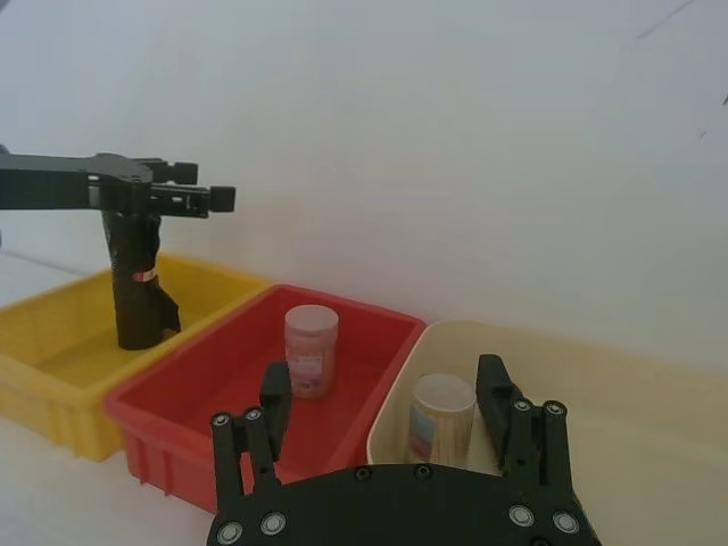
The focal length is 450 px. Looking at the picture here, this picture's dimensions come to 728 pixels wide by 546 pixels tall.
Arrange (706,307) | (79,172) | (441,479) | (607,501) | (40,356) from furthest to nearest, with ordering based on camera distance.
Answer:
(40,356) > (706,307) > (607,501) > (79,172) > (441,479)

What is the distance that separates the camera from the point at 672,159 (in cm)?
37.9

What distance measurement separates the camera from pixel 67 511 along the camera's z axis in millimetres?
313

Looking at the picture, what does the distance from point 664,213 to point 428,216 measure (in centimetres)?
21.4

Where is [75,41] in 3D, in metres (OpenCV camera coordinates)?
(-0.353, -0.282, 0.538)

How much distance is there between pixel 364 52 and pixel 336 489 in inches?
16.50

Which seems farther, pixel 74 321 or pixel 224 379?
pixel 74 321

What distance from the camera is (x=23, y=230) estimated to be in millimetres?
684

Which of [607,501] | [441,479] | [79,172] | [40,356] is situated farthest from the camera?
[40,356]

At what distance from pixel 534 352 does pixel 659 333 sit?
0.389 feet

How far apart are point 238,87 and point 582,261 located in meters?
0.404

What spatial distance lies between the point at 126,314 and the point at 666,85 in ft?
1.792

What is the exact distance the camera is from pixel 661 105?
1.205 ft

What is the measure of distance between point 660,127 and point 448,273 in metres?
0.229

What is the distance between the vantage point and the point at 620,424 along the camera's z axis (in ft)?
1.448

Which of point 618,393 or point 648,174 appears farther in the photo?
point 618,393

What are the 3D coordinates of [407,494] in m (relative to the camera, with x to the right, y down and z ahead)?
(0.010, 0.053, 0.107)

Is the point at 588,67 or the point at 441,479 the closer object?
the point at 441,479

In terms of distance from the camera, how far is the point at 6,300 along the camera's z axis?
0.575m

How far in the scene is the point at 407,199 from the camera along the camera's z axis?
46.9 cm

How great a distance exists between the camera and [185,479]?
1.028ft

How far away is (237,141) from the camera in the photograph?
512 mm

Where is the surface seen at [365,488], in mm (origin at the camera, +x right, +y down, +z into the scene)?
(0, 53, 109)
